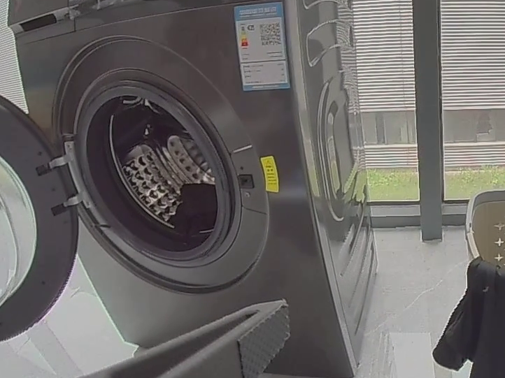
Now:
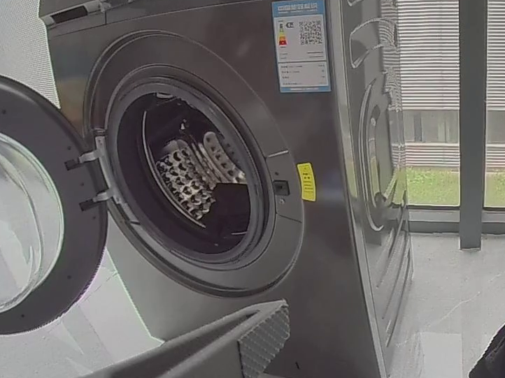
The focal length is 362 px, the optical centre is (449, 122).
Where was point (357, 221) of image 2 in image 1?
[320, 219]
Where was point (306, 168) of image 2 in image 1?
[269, 161]
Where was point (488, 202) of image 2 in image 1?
[449, 196]
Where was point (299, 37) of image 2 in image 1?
[259, 38]
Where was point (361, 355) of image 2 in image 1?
[330, 344]
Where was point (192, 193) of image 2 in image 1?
[158, 197]
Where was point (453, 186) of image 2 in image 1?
[415, 183]
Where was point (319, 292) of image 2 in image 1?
[287, 281]
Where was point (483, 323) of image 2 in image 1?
[446, 308]
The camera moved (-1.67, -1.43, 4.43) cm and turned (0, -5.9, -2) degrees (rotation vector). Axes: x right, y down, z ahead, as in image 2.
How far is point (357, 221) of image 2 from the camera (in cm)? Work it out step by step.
In image 1: (320, 219)
Lens distortion: too large to triangulate
Estimated depth ~ 50.0 cm
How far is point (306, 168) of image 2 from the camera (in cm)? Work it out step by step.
In image 1: (269, 161)
Lens distortion: too large to triangulate
Estimated depth ~ 45.8 cm
